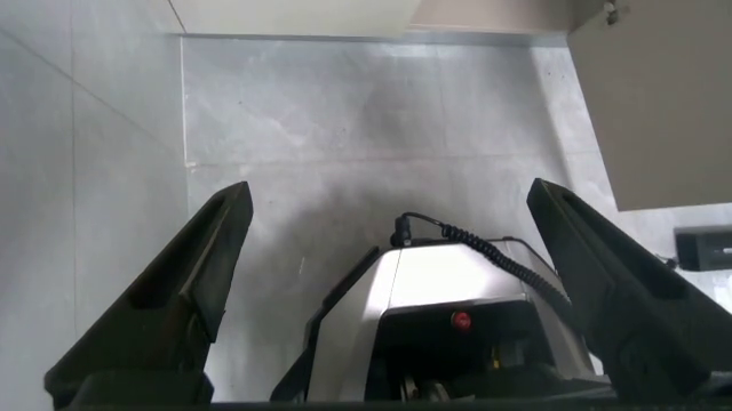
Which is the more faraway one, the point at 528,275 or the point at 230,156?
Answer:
the point at 230,156
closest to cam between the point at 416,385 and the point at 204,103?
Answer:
the point at 416,385
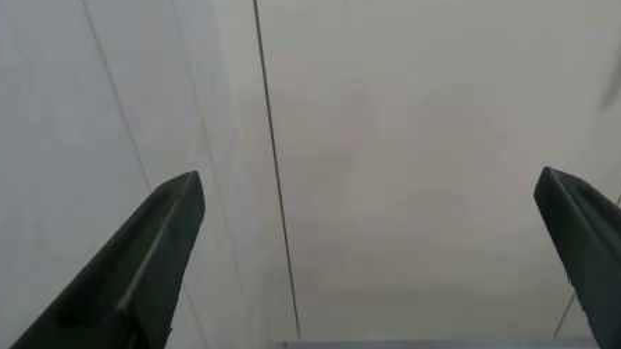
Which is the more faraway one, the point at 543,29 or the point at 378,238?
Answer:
the point at 378,238
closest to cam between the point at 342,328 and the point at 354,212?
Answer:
the point at 354,212
